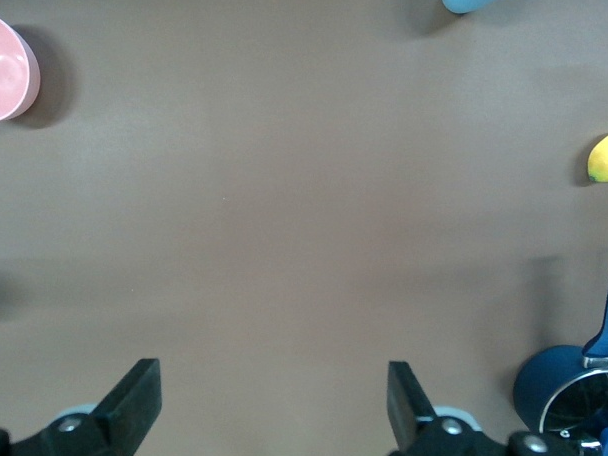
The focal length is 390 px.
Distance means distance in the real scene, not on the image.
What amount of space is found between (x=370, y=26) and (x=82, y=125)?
1.396ft

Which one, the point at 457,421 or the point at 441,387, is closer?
the point at 457,421

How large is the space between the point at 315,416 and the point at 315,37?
1.895 ft

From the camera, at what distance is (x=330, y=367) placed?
613 mm

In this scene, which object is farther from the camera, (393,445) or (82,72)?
(393,445)

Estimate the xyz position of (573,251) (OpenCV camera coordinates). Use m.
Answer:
(0.404, 0.035, 0.576)

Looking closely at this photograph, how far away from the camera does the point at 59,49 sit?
20.83 inches

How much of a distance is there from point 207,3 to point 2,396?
69.4 centimetres

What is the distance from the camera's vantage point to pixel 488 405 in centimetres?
62.4

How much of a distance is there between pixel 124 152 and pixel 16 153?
0.159 meters

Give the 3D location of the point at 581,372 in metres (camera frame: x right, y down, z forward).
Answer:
(0.378, 0.197, 0.522)

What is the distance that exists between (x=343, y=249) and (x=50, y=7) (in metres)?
0.523

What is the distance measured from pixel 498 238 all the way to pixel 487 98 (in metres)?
0.202

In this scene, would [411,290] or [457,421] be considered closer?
[457,421]

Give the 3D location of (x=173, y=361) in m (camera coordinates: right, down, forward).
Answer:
(-0.208, 0.213, 0.614)

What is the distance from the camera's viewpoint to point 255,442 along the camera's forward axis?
640 millimetres

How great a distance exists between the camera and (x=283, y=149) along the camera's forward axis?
55.1cm

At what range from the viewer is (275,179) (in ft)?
1.834

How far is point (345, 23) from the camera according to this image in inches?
20.48

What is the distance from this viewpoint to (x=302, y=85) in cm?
53.5

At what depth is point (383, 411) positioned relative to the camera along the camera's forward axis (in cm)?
62.7

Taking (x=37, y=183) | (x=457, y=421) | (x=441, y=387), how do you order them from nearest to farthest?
(x=457, y=421) → (x=37, y=183) → (x=441, y=387)

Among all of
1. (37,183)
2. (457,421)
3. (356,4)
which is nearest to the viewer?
(457,421)
